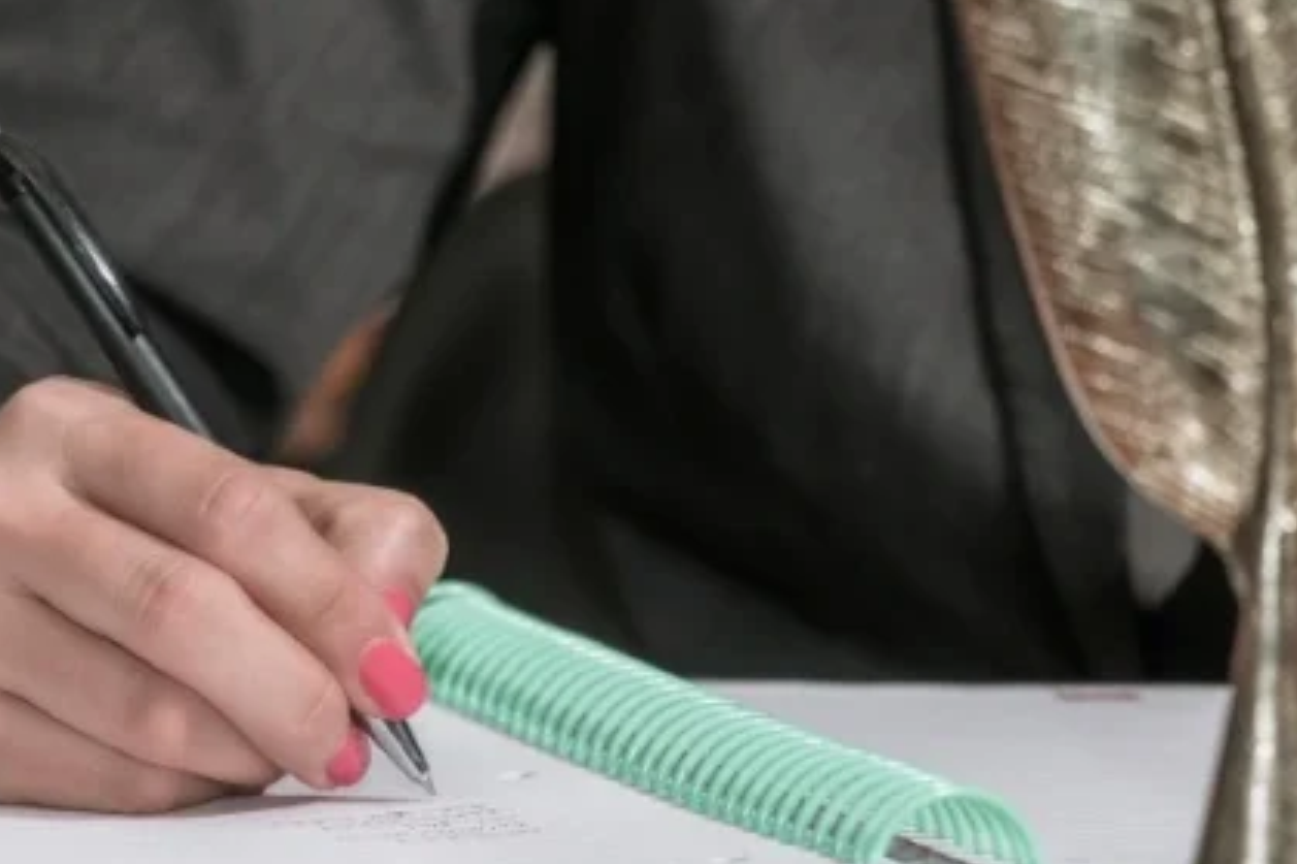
- Depth of the pen clip near x=82, y=240 from the viewer? Round it. Write numbers in words.
- twenty-seven inches
- Checking: how far is the black pen near x=122, y=329 from my camera right now? Round it. Write numbers in words.
- twenty-seven inches
